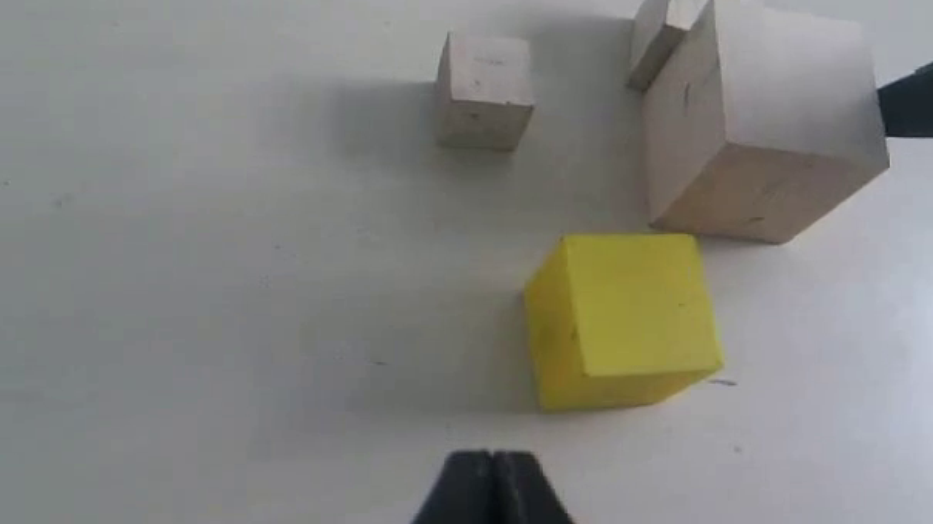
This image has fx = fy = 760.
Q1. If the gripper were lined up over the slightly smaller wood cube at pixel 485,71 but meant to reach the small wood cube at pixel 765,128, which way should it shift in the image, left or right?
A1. right

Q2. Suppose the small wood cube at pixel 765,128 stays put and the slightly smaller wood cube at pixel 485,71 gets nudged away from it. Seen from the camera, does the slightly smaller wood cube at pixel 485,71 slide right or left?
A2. left

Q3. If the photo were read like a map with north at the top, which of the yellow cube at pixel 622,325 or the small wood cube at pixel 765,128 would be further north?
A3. the small wood cube

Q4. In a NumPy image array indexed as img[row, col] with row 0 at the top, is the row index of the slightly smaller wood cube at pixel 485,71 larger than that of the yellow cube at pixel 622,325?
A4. no

